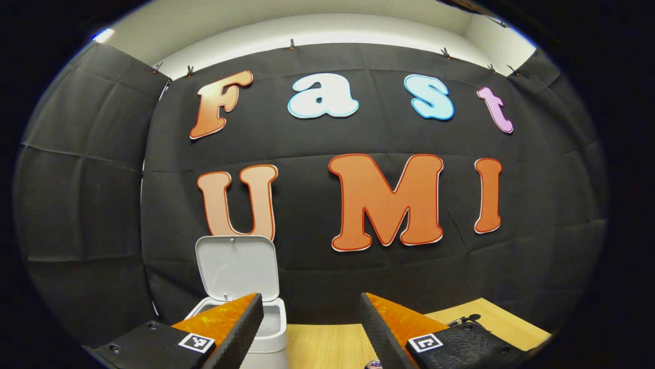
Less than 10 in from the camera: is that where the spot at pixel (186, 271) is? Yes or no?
No.
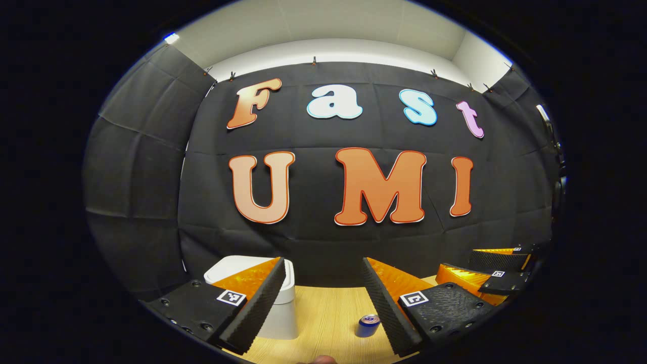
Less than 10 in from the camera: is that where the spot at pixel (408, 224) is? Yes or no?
No.
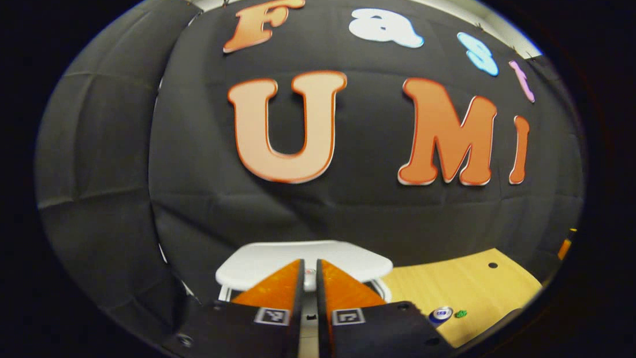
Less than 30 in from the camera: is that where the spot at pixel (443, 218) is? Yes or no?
Yes.
